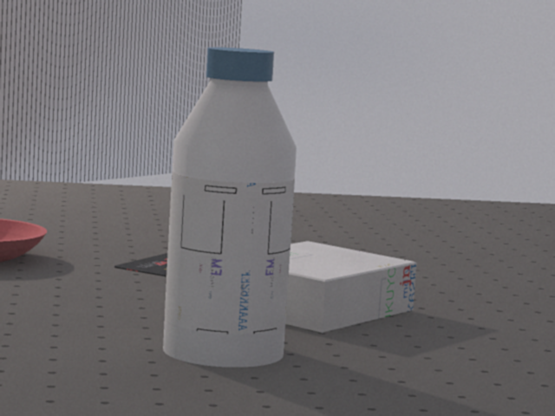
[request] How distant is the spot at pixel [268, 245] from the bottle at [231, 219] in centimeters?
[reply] 2.2
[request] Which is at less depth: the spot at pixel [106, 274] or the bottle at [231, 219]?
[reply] bottle at [231, 219]
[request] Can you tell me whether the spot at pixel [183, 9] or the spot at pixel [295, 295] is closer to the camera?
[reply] spot at pixel [295, 295]
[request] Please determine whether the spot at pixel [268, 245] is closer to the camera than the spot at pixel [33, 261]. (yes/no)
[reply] Yes.
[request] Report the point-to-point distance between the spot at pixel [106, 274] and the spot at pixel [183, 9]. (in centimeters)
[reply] 521.8
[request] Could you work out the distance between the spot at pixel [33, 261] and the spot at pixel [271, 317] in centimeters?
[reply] 24.8
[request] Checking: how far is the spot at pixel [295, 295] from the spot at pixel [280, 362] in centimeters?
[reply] 7.4
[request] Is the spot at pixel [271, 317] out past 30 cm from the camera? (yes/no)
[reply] Yes.
